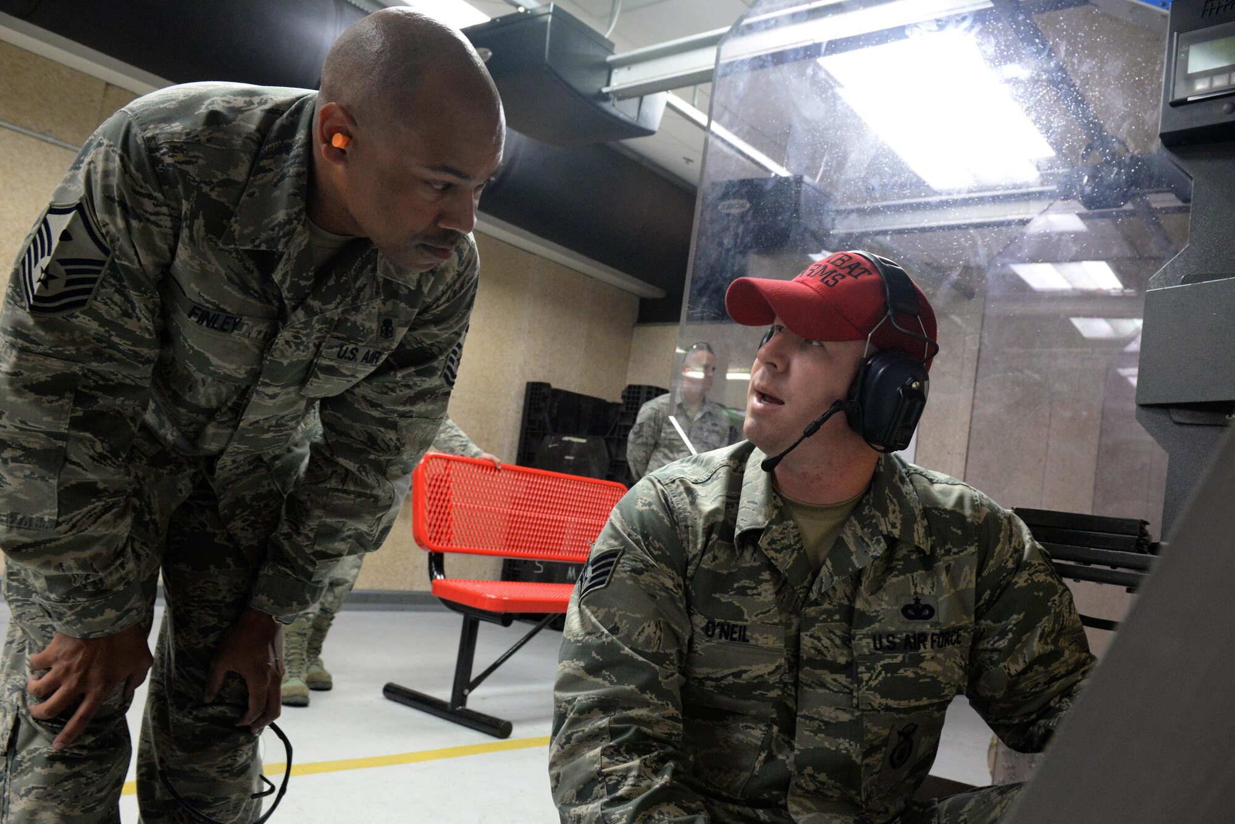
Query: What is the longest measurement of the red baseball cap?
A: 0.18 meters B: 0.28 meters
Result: B
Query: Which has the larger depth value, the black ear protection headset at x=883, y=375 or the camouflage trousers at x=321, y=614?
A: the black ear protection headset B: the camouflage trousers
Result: B
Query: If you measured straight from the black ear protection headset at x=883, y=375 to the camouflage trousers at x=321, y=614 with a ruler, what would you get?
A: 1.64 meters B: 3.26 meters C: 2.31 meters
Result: C
